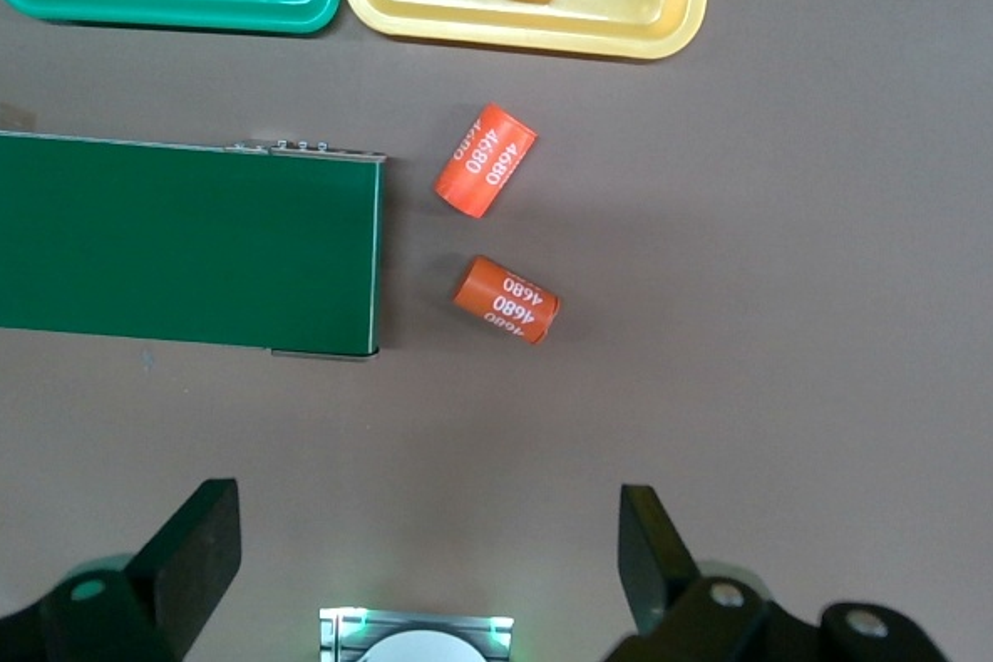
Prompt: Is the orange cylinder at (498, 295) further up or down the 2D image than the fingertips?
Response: up

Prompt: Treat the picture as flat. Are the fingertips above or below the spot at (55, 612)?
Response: above

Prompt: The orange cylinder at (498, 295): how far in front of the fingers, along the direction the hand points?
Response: 35.7 centimeters

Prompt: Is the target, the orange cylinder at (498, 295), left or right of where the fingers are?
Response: right

